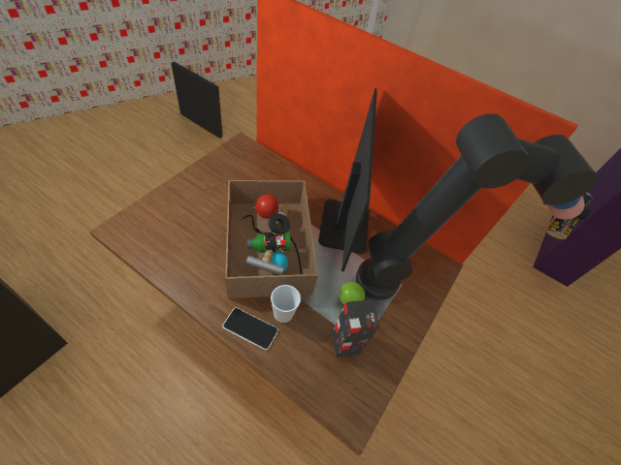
Q: Please tell me whether the box @ 354,327 or the hammer @ 269,254 is farther from the camera.
A: the hammer
Q: Estimate the true distance between the phone @ 250,328 and the box @ 354,327. A rough figure will do. Write numbers in words.
A: one foot
Q: Let me know the depth of the spot at 55,303. A rough figure will do. Write numbers in words.
A: six feet
Q: distance camera the cup @ 285,302
A rough figure will do. Write numbers in words.
A: four feet
Q: Which lies at the greater depth: the phone @ 250,328 or the spot at 457,225?
A: the spot at 457,225
Q: Say the depth of the spot at 324,235. A rough figure will do. Write numbers in words.
A: four feet
Q: Which has more distance from the camera: the spot at 366,237 or the spot at 298,296?
A: the spot at 366,237
Q: which one closer to camera, the spot at 341,187 or the spot at 131,319?
A: the spot at 341,187
